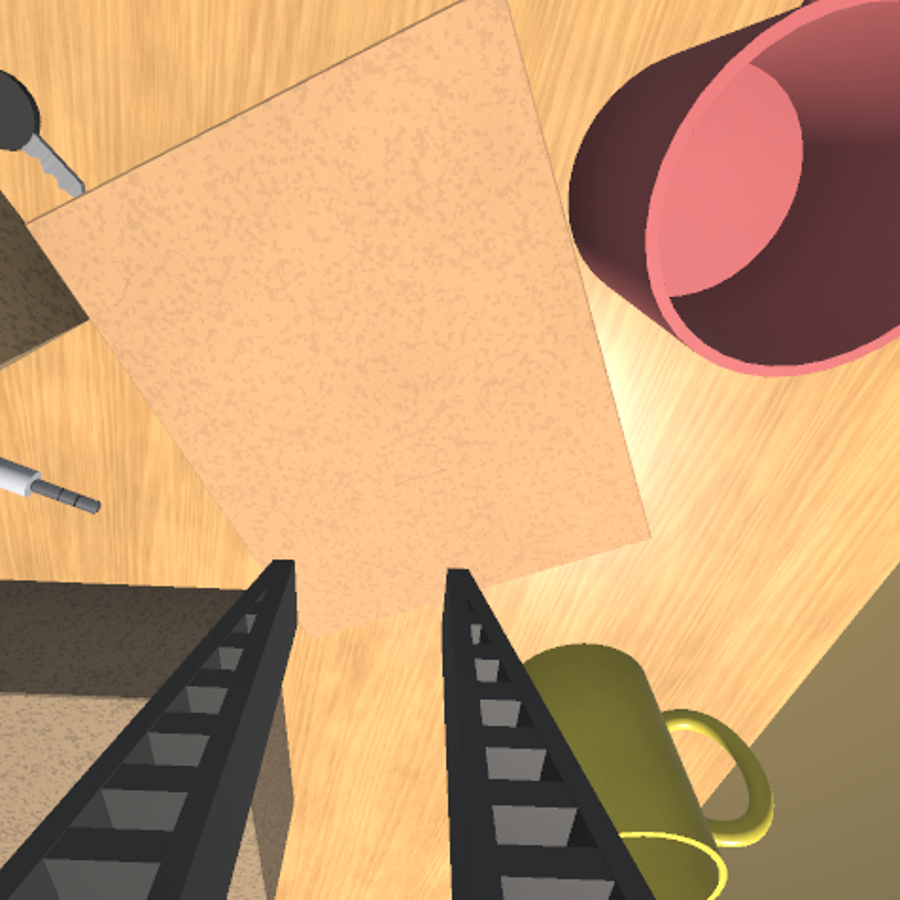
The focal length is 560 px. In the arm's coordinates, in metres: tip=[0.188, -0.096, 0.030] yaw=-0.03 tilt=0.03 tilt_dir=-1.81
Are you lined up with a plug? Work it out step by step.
Plug: pixel (23, 481)
Going straight down, the gripper lands at: (395, 389)
Error right in the picture ~ -0.167 m
Error up in the picture ~ -0.060 m
Picture right, in the arm's axes = (cos(yaw), sin(yaw)) = (cos(-0.03), sin(-0.03)) = (1.000, -0.030)
Picture up, in the arm's axes = (-sin(yaw), cos(yaw)) = (0.030, 1.000)
Move = error right * picture right + error up * picture up = -0.167 * (1.000, -0.030) + (-0.060) * (0.030, 1.000) = (-0.169, -0.055) m
New position = tip + move = (0.188, -0.096) + (-0.169, -0.055) = (0.019, -0.151) m
Distance to move = sqrt((-0.169)**2 + (-0.055)**2) = 0.178 m
Lined up (within 0.02 m)? 0.178 >= 0.02, so no
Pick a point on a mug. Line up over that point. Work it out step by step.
Mug: pixel (806, 178)
Going straight down, the gripper lands at: (395, 389)
Error right in the picture ~ 0.138 m
Error up in the picture ~ 0.080 m
Picture right, in the arm's axes = (cos(yaw), sin(yaw)) = (cos(-0.03), sin(-0.03)) = (1.000, -0.030)
Picture up, in the arm's axes = (-sin(yaw), cos(yaw)) = (0.030, 1.000)
Move = error right * picture right + error up * picture up = 0.138 * (1.000, -0.030) + 0.080 * (0.030, 1.000) = (0.140, 0.076) m
New position = tip + move = (0.188, -0.096) + (0.140, 0.076) = (0.328, -0.020) m
Distance to move = sqrt(0.140**2 + 0.076**2) = 0.159 m
Lined up already (within 0.02 m)? 0.159 >= 0.02, so no
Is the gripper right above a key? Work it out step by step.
Key: pixel (12, 121)
Going straight down, the gripper lands at: (395, 389)
Error right in the picture ~ -0.137 m
Error up in the picture ~ 0.083 m
Picture right, in the arm's axes = (cos(yaw), sin(yaw)) = (cos(-0.03), sin(-0.03)) = (1.000, -0.030)
Picture up, in the arm's axes = (-sin(yaw), cos(yaw)) = (0.030, 1.000)
Move = error right * picture right + error up * picture up = -0.137 * (1.000, -0.030) + 0.083 * (0.030, 1.000) = (-0.135, 0.087) m
New position = tip + move = (0.188, -0.096) + (-0.135, 0.087) = (0.053, -0.009) m
Distance to move = sqrt((-0.135)**2 + 0.087**2) = 0.161 m
Lined up (within 0.02 m)? 0.161 >= 0.02, so no
